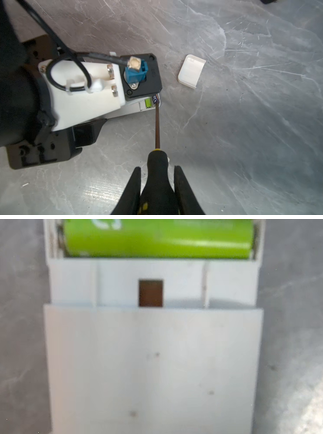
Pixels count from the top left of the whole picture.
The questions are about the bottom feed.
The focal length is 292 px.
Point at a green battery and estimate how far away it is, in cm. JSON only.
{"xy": [158, 233], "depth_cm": 6.8}
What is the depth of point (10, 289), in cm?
9.6
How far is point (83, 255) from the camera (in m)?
0.071
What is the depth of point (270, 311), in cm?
8.0
